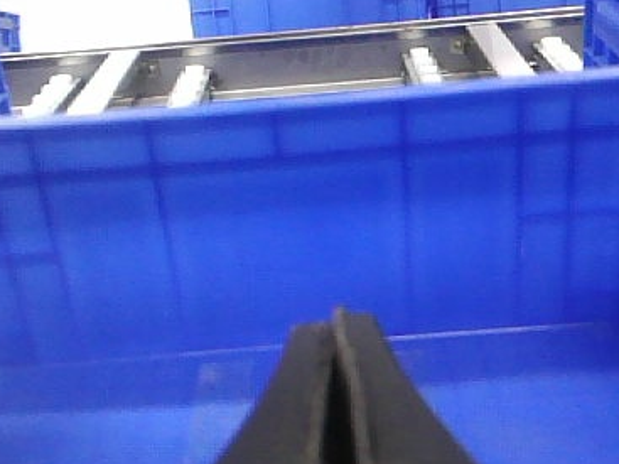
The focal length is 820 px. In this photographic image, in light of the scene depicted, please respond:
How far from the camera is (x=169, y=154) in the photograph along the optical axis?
445 mm

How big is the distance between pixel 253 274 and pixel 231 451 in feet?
1.302

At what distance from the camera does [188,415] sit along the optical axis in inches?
18.42

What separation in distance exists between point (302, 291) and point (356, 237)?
0.154 feet

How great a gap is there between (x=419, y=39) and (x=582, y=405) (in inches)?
27.13

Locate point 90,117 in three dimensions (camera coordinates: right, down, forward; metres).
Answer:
(-0.117, -0.061, 0.441)

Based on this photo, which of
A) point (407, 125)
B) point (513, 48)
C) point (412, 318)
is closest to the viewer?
point (407, 125)

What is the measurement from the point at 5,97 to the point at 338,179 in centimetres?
41.7

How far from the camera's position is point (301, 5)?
53.70 inches

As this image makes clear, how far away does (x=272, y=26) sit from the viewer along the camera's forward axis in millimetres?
1376

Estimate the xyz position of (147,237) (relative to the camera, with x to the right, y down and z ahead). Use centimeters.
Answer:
(-9.1, 0.3, 46.9)

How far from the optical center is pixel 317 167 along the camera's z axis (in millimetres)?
448

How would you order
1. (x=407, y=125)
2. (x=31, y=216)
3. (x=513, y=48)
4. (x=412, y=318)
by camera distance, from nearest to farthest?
(x=407, y=125), (x=31, y=216), (x=412, y=318), (x=513, y=48)

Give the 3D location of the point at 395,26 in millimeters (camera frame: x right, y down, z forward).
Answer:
(112, -268, 1056)

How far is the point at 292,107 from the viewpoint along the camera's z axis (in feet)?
1.415

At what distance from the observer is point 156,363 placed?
50.5 centimetres

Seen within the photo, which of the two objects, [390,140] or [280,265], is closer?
[390,140]

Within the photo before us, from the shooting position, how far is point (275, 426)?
0.087 m

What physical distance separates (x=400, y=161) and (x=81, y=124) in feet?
0.562

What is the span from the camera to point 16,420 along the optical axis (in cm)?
47.5

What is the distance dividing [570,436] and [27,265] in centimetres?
30.7

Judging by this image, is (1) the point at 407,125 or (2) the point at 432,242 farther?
(2) the point at 432,242

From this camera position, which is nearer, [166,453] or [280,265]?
[166,453]
